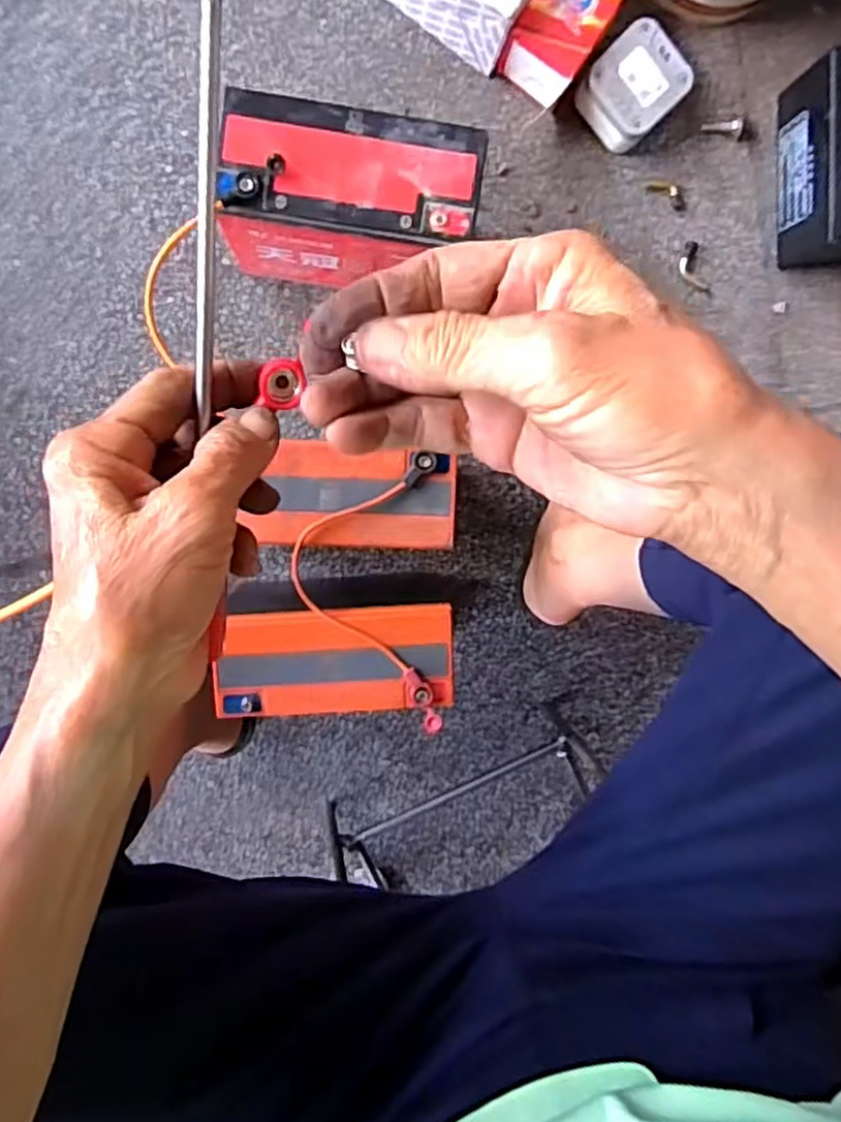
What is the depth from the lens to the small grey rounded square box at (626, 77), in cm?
62.1
